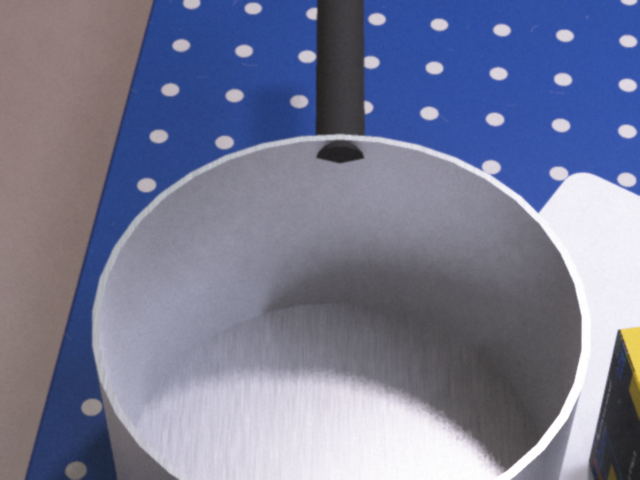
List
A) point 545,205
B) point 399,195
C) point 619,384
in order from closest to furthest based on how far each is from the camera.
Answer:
point 619,384 → point 399,195 → point 545,205

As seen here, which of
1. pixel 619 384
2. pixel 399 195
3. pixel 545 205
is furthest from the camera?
pixel 545 205

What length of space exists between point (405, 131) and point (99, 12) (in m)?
1.395

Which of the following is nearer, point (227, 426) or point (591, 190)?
point (227, 426)

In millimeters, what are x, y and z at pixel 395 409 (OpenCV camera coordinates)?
(35, 78, 822)

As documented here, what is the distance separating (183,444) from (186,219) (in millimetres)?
106

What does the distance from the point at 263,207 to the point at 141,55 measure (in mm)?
210

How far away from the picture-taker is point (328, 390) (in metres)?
0.828

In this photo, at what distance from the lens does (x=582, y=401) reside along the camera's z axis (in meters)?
0.831

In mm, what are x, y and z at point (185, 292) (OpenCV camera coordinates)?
(-61, 24, 810)

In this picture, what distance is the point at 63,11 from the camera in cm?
228.0

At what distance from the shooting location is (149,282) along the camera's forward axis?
779 mm

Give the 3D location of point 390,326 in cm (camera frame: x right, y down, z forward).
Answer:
(3.4, 4.1, 85.3)

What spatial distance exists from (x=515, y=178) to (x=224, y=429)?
21.6 centimetres

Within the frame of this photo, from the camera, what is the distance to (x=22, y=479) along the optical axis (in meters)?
1.821

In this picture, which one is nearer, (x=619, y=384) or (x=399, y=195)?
(x=619, y=384)

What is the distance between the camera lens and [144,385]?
813 millimetres

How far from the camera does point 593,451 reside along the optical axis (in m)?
0.797

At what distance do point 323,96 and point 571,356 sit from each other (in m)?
0.162

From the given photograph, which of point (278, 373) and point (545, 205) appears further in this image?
point (545, 205)

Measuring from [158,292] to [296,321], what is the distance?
0.295 feet

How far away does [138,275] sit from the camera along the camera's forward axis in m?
0.765

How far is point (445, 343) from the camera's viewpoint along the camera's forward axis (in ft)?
2.778
